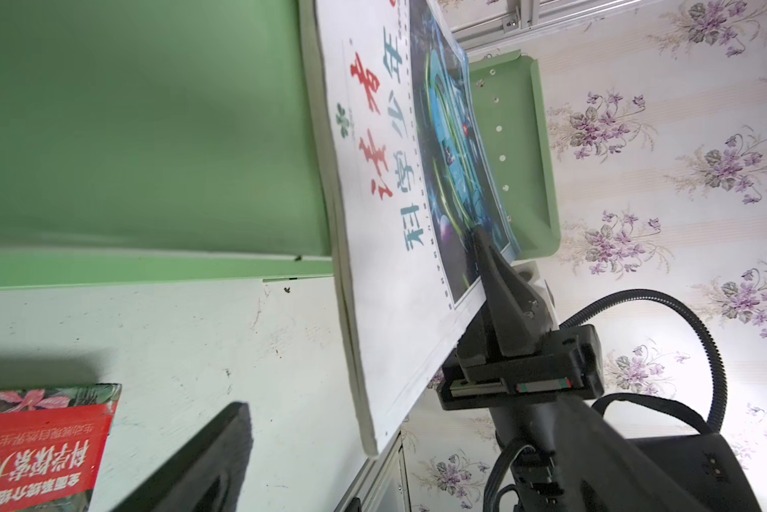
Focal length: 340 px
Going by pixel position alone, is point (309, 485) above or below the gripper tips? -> In the photo, point (309, 485) is below the gripper tips.
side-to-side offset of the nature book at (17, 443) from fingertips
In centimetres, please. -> 23.6 centimetres left, more or less.
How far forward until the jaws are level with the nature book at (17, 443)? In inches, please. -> Estimated 2.5 inches.
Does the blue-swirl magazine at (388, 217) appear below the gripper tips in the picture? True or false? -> False.
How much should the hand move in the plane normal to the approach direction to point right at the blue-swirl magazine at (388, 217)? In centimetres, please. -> It's 0.7 centimetres left and 3.3 centimetres up in the gripper's frame.
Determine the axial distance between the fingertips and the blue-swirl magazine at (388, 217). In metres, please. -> 0.051 metres forward.
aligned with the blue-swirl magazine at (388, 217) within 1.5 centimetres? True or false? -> false
